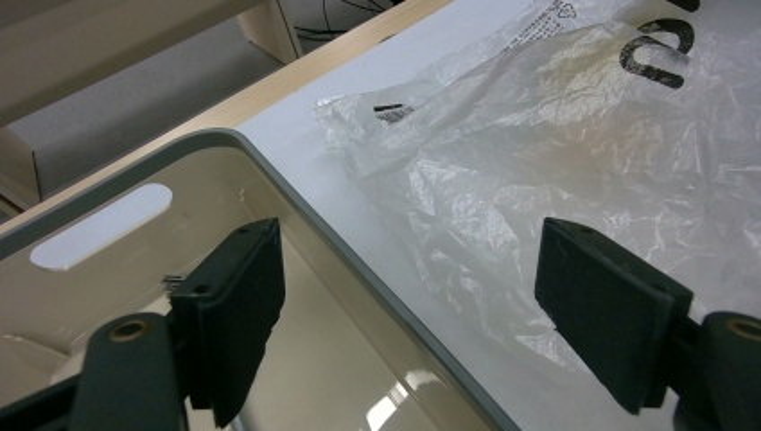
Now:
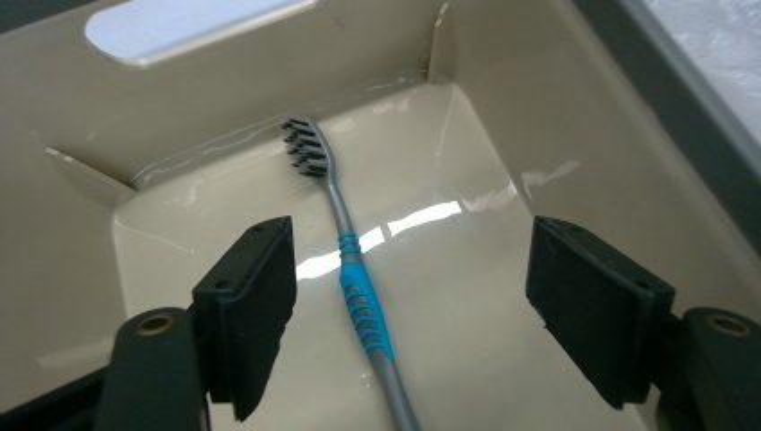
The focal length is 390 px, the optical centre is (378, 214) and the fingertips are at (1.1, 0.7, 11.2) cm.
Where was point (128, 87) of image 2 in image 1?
[59, 284]
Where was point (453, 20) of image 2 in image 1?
[251, 196]
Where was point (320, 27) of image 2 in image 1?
[175, 221]
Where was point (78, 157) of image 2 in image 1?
[26, 337]
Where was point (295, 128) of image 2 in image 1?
[168, 281]
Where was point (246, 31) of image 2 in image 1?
[128, 234]
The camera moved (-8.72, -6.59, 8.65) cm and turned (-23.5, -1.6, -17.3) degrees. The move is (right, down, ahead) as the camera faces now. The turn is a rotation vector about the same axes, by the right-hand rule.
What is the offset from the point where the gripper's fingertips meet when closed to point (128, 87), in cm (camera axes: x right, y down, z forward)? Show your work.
In image 1: (59, 284)
Lens distortion: small
Without the rotation = (59, 284) rotated by (23.5, 1.6, 17.3) degrees = (76, 22)
Shift in y = 22 - 87 = -65 px
Pixels from centre = 22 - 214 = -192 px
Depth = (focal length * move down - pixels from centre * move ahead) / shift = (390 * (-6.59) - (-192) * 8.65) / (-65) = (-2570.1 - (-1660.8)) / (-65) = -909.3 / (-65) = 14.0 cm
Right of the camera = (x - centre x) * depth / focal length = (128 - 378) * 14.0 / 390 = -9.0 cm
Down from the camera = (y - centre y) * depth / focal length = (87 - 214) * 14.0 / 390 = -4.6 cm
From the fingertips = (right, down, depth) - fingertips = (-9.0, -4.6, 14.0) - (1.1, 0.7, 11.2) = (-10.1, -5.3, 2.8) cm
Would closing now pinch that exact spot? no
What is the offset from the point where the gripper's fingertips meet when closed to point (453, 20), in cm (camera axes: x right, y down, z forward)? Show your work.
In image 1: (251, 196)
Lens distortion: small
Without the rotation = (251, 196) rotated by (23.5, 1.6, 17.3) degrees = (286, -16)
Shift in x = 286 - 453 = -167 px
Pixels from centre = 286 - 378 = -92 px
Depth = (focal length * move right - pixels from centre * move ahead) / shift = (390 * (-8.72) - (-92) * 8.65) / (-167) = (-3400.8 - (-795.8)) / (-167) = -2605 / (-167) = 15.6 cm
Right of the camera = (x - centre x) * depth / focal length = (453 - 378) * 15.6 / 390 = 3.0 cm
Down from the camera = (y - centre y) * depth / focal length = (20 - 214) * 15.6 / 390 = -7.8 cm
From the fingertips = (right, down, depth) - fingertips = (3.0, -7.8, 15.6) - (1.1, 0.7, 11.2) = (1.9, -8.5, 4.4) cm
Would closing now pinch that exact spot? no
